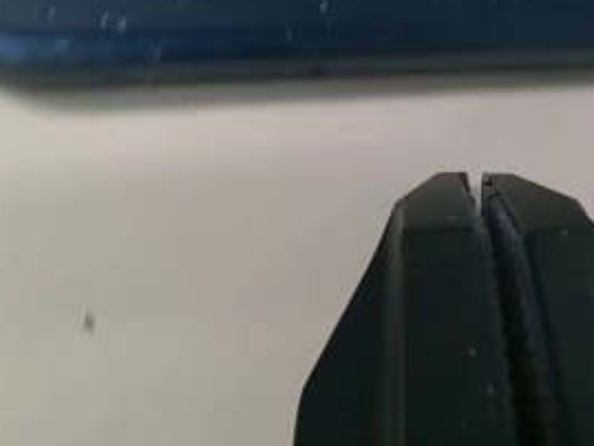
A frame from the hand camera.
Input: Estimate depth: point (131, 107). Give it in cm. Digits only.
Output: 11.3
Input: Could you estimate how far point (93, 65) is from the camera, in cm? Digits only.
Output: 10.8
Input: In this picture, how far from the camera is point (444, 67), in cm? Digits only.
Output: 11.7
Input: How far off is point (32, 177) from point (460, 411), in cm? Digits only.
Output: 6.6
Input: Which one's nearer, point (5, 190) or point (566, 376)?
Output: point (566, 376)
Input: I need to know: is point (32, 177) nearer the camera than point (460, 411) is? Write 1 for yes and 0 for no.
Output: 0
Input: what's the real distance point (93, 65) to point (5, 190)
Give it in cm. Digits only.
Output: 1.8
